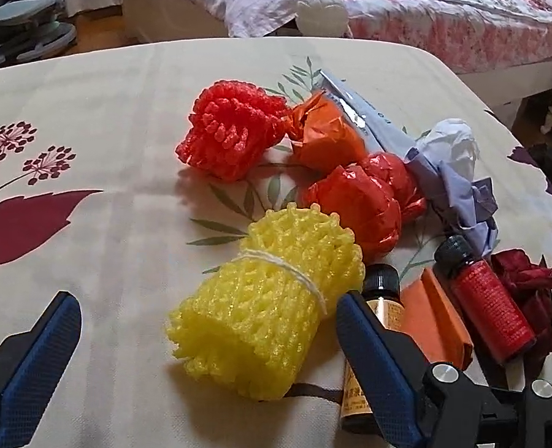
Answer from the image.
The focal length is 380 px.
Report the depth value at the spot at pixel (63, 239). approximately 17.8 centimeters
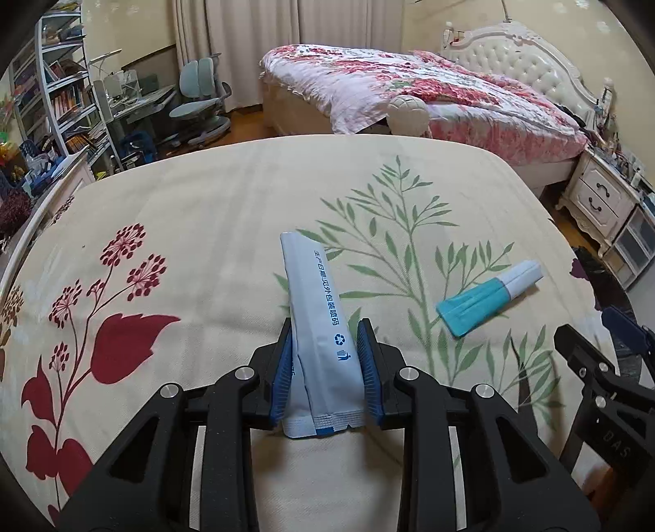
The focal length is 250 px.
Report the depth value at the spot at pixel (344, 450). approximately 8.9 centimeters
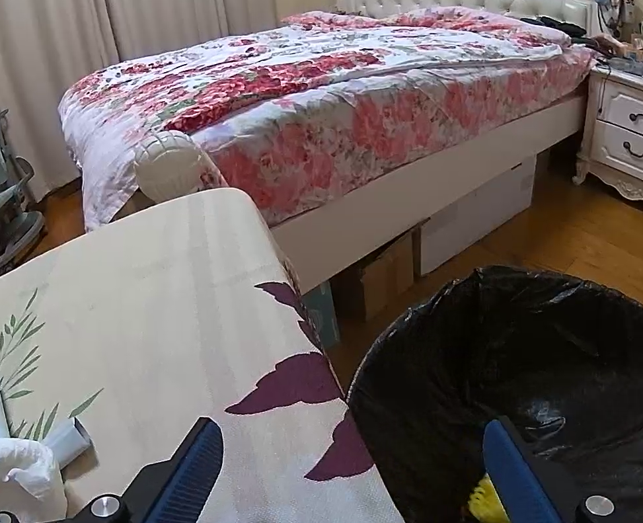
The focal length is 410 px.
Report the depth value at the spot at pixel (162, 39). approximately 239.4 centimeters
